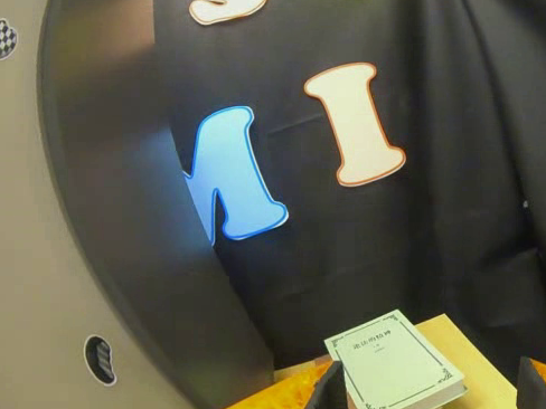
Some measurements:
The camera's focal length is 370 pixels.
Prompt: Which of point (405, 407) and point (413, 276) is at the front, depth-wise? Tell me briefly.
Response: Point (405, 407).

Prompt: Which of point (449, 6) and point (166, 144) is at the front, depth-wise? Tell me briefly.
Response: Point (166, 144).

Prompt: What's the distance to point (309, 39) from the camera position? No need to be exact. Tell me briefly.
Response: It's 75 cm away.

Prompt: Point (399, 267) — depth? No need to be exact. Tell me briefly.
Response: The camera is 78 cm from point (399, 267).

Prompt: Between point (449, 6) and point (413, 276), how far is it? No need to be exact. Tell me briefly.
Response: Around 76 cm.

